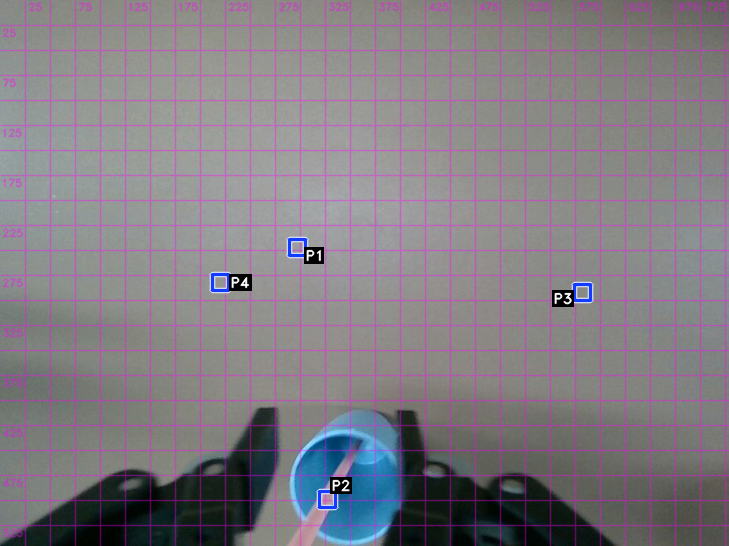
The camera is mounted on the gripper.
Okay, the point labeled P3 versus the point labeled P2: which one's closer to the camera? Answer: the point labeled P2
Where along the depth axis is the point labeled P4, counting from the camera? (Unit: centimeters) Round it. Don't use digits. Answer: forty-two centimetres
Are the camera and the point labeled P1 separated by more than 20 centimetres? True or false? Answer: true
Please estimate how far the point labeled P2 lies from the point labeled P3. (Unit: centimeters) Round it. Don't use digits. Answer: twenty-seven centimetres
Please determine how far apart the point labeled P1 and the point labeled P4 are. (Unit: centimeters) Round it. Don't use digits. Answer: eight centimetres
